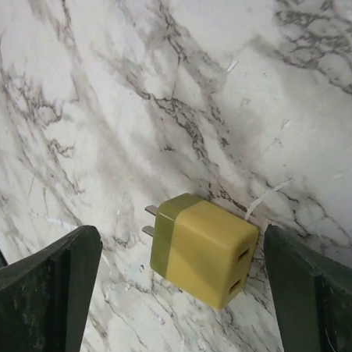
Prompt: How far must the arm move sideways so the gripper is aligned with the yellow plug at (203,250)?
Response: right by 0.010 m

